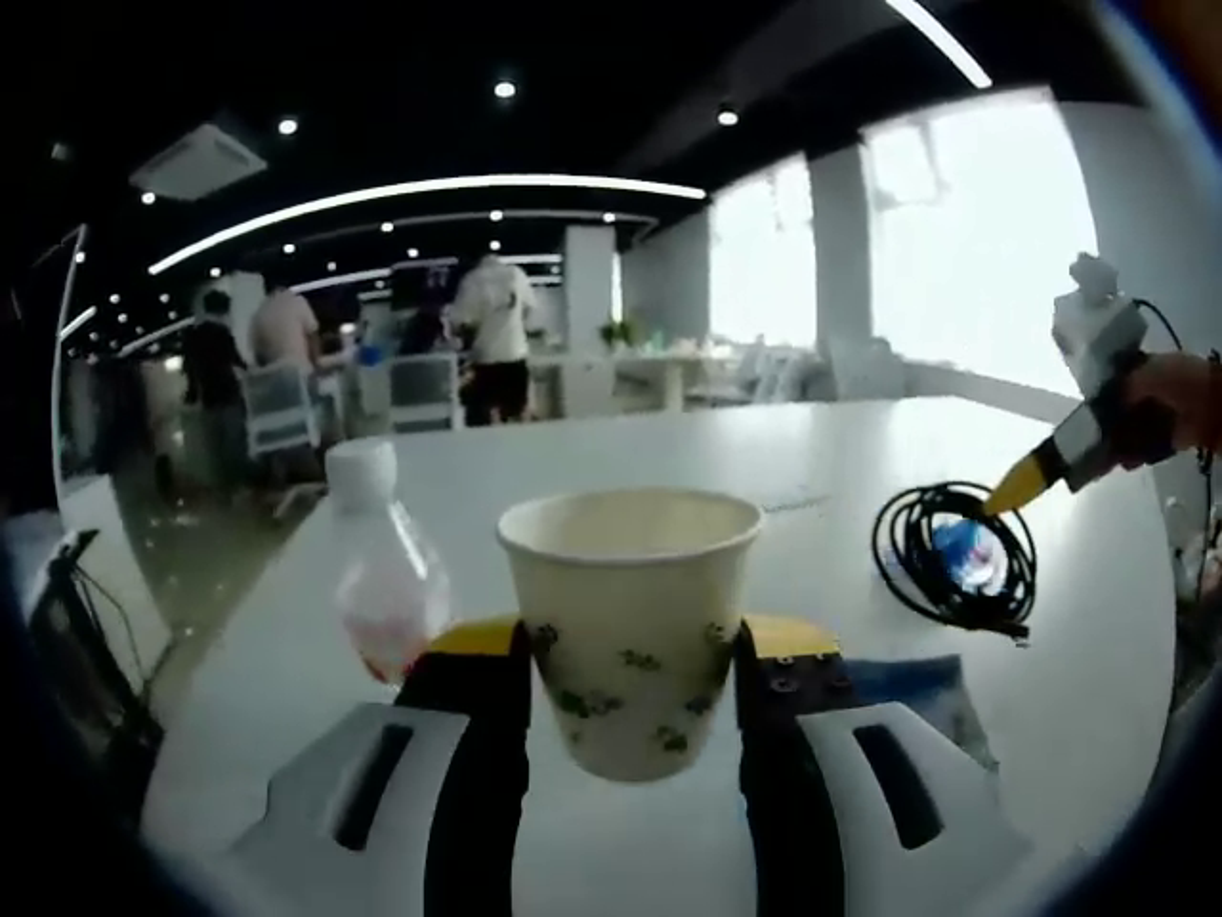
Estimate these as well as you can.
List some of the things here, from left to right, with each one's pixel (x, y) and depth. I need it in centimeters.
- clear plastic bottle: [392, 587]; 14.0 cm
- white office chair: [422, 388]; 206.0 cm
- green potted plant: [615, 335]; 359.1 cm
- white office chair: [783, 375]; 236.9 cm
- white office chair: [867, 371]; 140.2 cm

